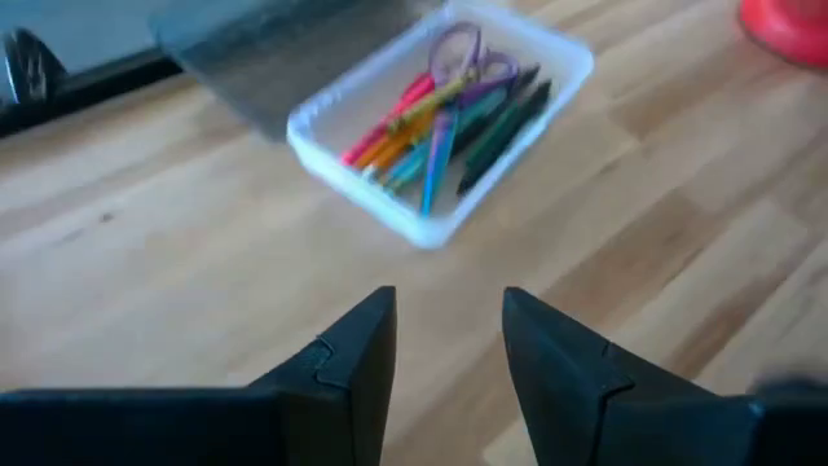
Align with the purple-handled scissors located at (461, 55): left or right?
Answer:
Confirmed: right.
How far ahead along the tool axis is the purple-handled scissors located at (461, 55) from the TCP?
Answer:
Roughly 12.0 in ahead of the tips.
